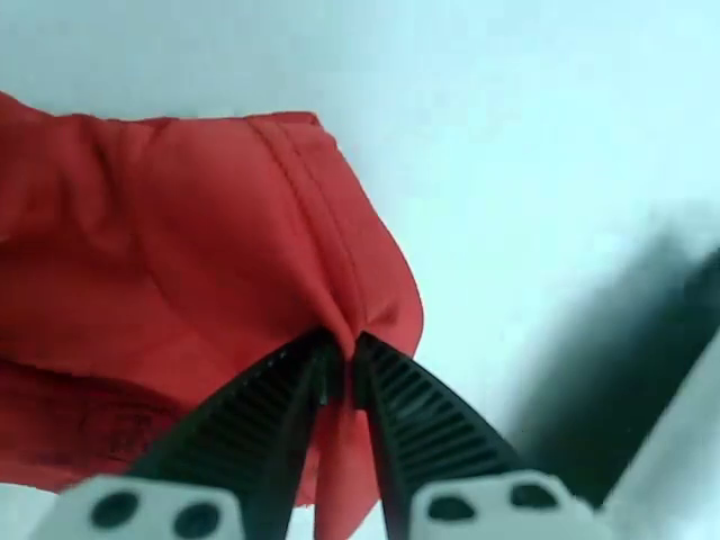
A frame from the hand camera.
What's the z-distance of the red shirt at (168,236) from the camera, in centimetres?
Depth: 13.9 centimetres.

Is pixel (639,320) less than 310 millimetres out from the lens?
Yep.

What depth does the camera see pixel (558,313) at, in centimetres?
I'd estimate 19.7 centimetres.

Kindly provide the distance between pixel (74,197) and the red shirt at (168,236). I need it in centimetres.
That's roughly 2.5 centimetres.

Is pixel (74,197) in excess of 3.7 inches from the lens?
Yep.

